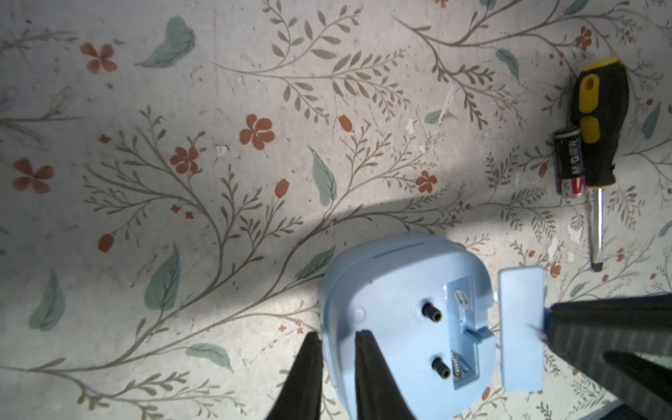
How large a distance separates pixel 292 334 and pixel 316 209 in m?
0.069

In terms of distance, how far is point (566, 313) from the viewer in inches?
3.46

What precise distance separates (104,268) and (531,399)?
0.313 meters

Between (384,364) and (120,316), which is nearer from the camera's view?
(384,364)

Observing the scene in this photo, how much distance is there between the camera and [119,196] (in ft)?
0.349

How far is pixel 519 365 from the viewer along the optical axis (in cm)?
10.0

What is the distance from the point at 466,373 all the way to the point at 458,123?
13.5cm

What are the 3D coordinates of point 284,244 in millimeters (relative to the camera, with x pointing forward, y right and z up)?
(128, -28, -17)

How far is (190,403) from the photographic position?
124 millimetres

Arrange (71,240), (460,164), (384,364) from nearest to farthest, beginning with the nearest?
(384,364), (71,240), (460,164)

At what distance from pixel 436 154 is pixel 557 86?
0.361 feet

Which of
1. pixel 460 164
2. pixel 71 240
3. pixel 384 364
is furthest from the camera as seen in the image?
pixel 460 164

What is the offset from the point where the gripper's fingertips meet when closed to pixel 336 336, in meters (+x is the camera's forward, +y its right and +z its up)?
(0.004, 0.001, 0.001)

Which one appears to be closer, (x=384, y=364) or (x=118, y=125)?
(x=384, y=364)

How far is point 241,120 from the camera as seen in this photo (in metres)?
0.116

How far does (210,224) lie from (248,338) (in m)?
0.062

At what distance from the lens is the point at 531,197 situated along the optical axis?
0.173 meters

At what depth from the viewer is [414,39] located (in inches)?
5.35

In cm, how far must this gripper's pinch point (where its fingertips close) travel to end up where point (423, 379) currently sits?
5.1

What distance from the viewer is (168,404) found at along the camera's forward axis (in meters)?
0.121

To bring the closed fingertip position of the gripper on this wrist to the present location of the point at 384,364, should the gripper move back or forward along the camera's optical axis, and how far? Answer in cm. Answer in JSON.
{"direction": "back", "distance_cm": 2.0}

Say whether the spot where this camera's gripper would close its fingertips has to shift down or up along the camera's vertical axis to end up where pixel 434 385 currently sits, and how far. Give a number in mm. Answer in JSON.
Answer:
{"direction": "down", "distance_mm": 29}

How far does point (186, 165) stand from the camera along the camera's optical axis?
112 mm

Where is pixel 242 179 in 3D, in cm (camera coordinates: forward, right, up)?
(11.9, -4.7, 1.5)

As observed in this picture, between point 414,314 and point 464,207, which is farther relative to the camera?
point 464,207

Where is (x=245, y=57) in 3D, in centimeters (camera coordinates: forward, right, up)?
(11.4, -4.3, 6.9)

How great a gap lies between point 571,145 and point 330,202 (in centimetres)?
17.6
